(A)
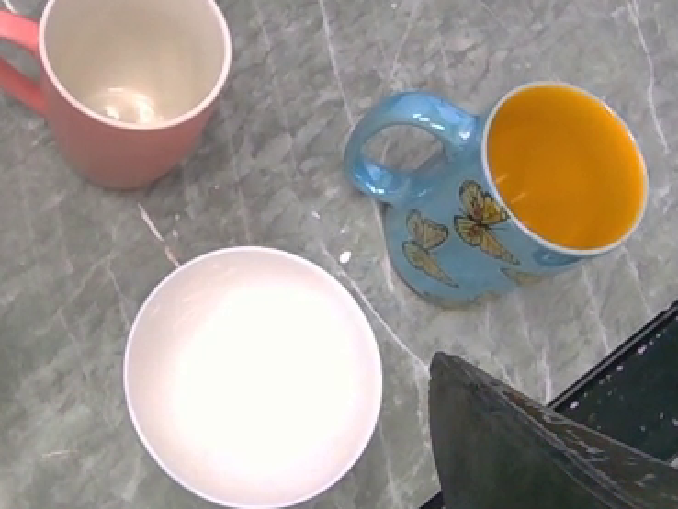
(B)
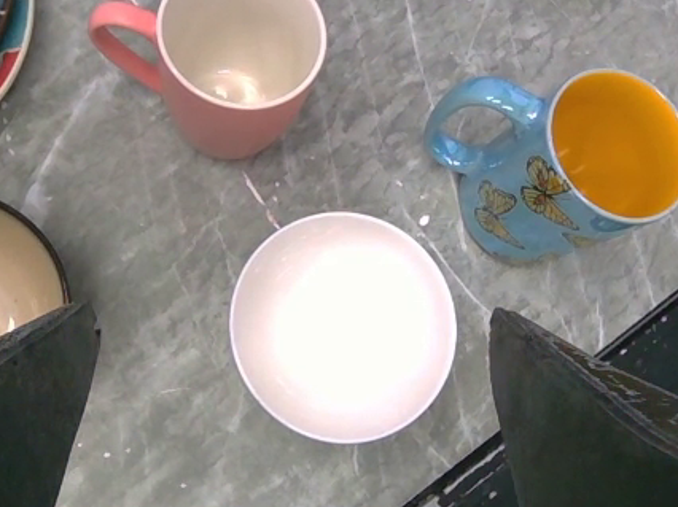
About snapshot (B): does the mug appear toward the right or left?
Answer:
right
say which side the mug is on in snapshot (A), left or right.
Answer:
left
